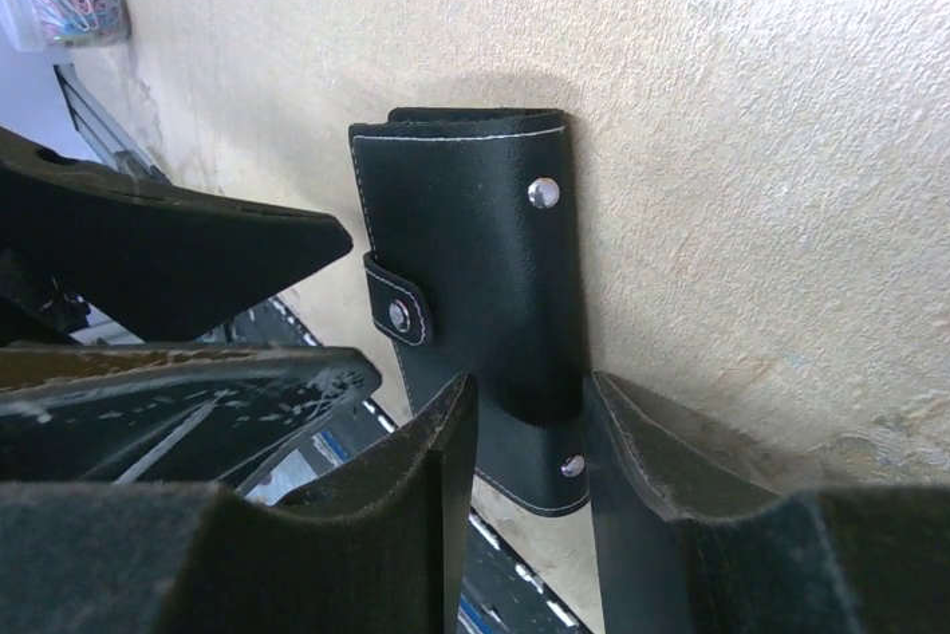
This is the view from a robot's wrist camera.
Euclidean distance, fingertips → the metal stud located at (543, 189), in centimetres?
Approximately 5.1 cm.
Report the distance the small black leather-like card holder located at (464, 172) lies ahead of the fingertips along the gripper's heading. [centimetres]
Approximately 2.4 cm.
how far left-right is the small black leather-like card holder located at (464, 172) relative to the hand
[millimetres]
Left: 14 mm.
